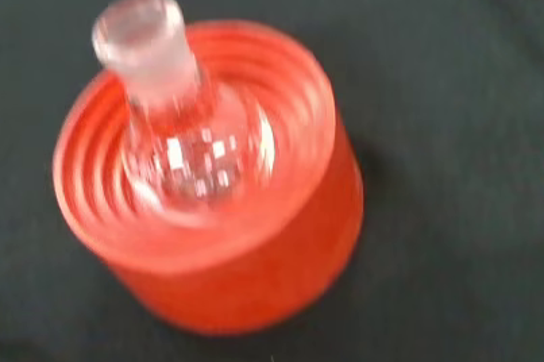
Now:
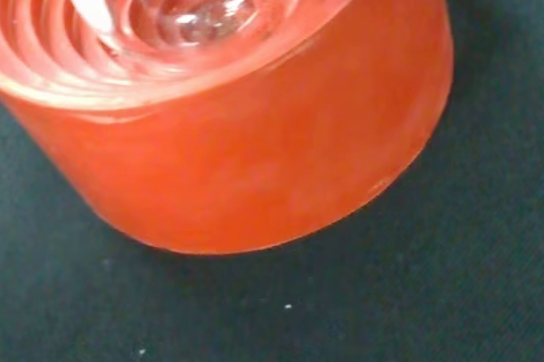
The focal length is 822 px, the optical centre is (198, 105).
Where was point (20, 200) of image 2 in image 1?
[92, 298]
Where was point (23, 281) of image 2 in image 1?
[103, 354]
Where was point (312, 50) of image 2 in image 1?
[282, 229]
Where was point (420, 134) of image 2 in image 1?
[345, 252]
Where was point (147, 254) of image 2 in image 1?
[183, 333]
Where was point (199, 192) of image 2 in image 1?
[219, 302]
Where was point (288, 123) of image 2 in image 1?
[270, 264]
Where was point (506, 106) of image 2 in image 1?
[394, 230]
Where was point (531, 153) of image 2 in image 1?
[408, 261]
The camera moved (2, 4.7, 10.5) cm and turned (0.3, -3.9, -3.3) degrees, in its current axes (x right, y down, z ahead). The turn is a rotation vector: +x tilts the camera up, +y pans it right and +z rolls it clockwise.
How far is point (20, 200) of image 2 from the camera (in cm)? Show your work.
Match in image 1: (92, 298)
Lens distortion: small
With the camera's turn undone = (92, 298) rotated by (-0.3, 3.9, 3.3) degrees = (137, 296)
Shift in x = 137 - 20 = 117 px
Pixels from centre = 137 - 198 = -61 px
Depth = (focal length * move right - pixels from centre * move ahead) / shift = (822 * 2 - (-61) * 10.5) / 117 = (1644 - (-640.5)) / 117 = 2284.5 / 117 = 19.5 cm
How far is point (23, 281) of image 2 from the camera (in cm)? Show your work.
Match in image 1: (103, 354)
Lens distortion: small
With the camera's turn undone = (103, 354) rotated by (-0.3, 3.9, 3.3) degrees = (145, 353)
Shift in x = 145 - 23 = 122 px
Pixels from centre = 145 - 198 = -53 px
Depth = (focal length * move right - pixels from centre * move ahead) / shift = (822 * 2 - (-53) * 10.5) / 122 = (1644 - (-556.5)) / 122 = 2200.5 / 122 = 18.0 cm
